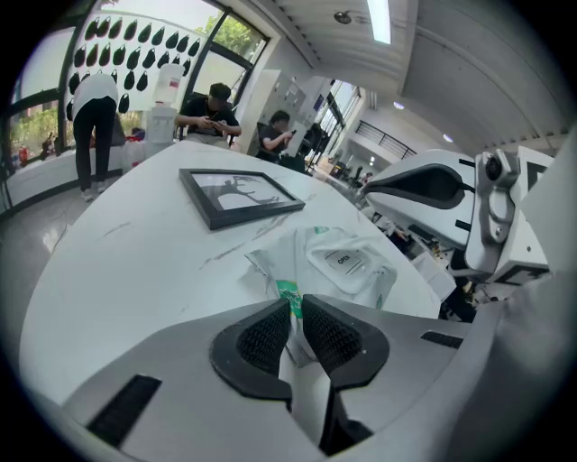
| depth reading for the surface at (198, 135) | 111 cm. |
| depth reading for the surface at (214, 222) | 14 cm. |
| depth reading for the surface at (223, 115) | 112 cm. |
